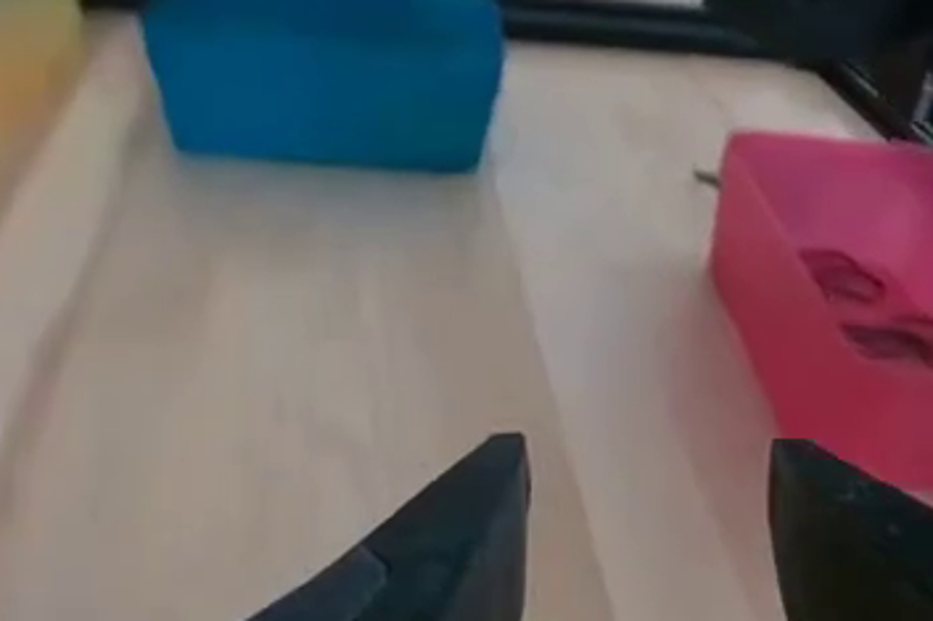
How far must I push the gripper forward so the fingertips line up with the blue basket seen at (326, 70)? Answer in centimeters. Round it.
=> 36 cm.
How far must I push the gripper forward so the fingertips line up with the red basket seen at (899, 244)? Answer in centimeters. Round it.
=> 36 cm.
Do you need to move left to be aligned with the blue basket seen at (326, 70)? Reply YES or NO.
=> YES.
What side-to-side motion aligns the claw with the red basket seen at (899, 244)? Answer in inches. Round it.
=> Right: 7 in.
